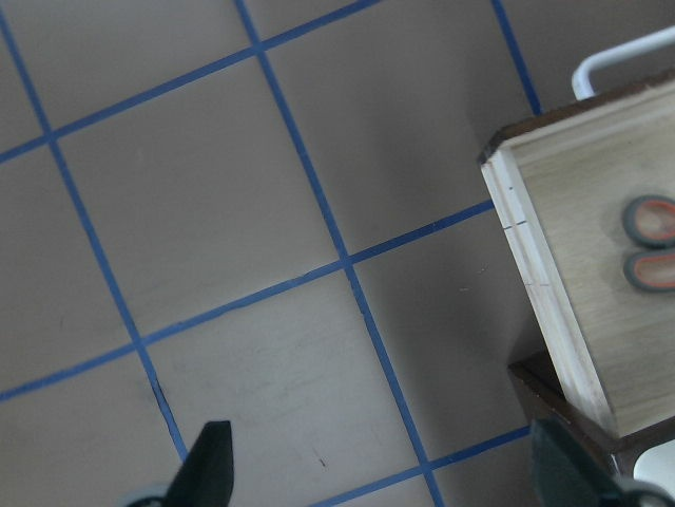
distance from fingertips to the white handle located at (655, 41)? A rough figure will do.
The white handle located at (655, 41) is 15 inches away.
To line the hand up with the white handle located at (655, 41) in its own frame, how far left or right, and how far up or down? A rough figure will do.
To center the white handle located at (655, 41) on the tool axis, the gripper moves 9 inches to the right and 8 inches up.
